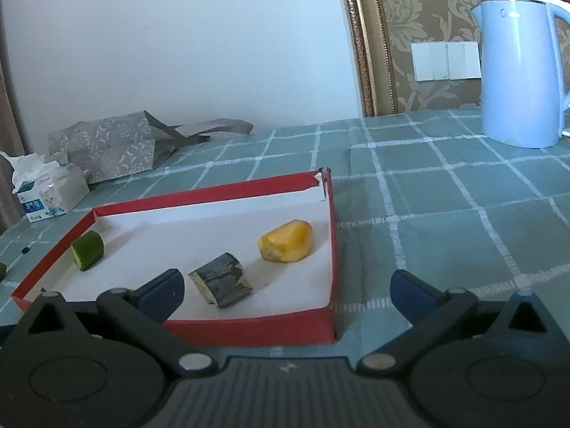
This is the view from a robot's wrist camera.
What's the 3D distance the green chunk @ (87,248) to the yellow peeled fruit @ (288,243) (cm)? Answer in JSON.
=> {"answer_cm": 22.9}
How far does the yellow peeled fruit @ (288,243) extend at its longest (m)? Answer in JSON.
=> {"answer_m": 0.048}
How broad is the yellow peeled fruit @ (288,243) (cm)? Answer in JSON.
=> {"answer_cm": 3.2}
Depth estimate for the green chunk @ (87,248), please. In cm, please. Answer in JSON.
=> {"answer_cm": 29.6}
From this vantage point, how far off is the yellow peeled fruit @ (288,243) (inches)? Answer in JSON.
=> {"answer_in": 9.8}
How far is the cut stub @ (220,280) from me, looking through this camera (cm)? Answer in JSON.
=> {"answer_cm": 21.4}
